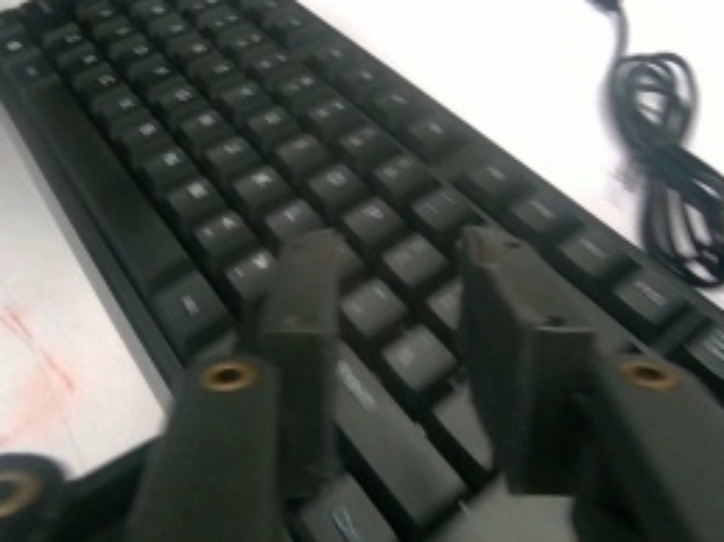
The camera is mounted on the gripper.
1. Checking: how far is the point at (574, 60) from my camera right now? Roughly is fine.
27 cm
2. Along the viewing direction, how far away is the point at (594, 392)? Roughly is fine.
7 cm
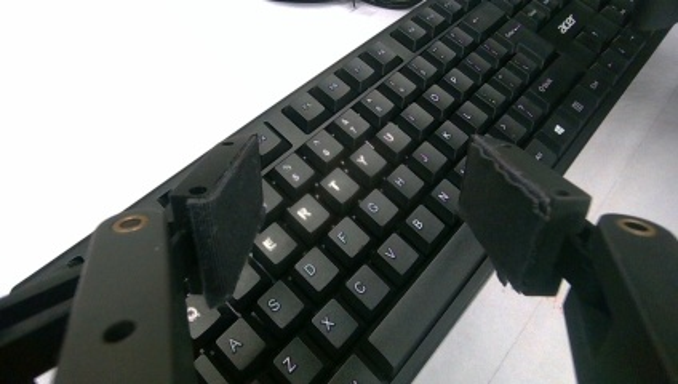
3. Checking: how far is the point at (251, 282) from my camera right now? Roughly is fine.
13 cm
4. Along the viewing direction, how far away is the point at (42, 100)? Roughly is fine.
18 cm
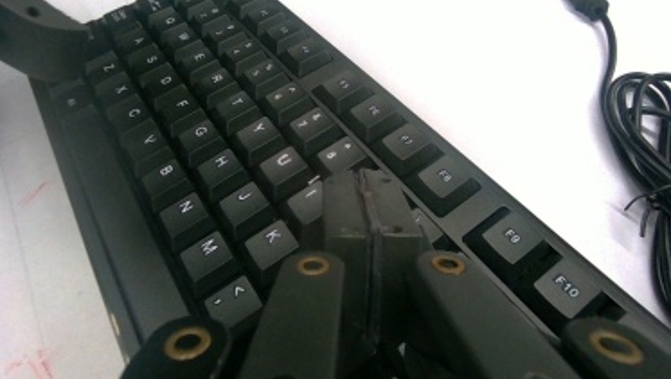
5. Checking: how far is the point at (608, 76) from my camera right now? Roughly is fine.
18 cm
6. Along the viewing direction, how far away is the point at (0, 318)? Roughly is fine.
14 cm
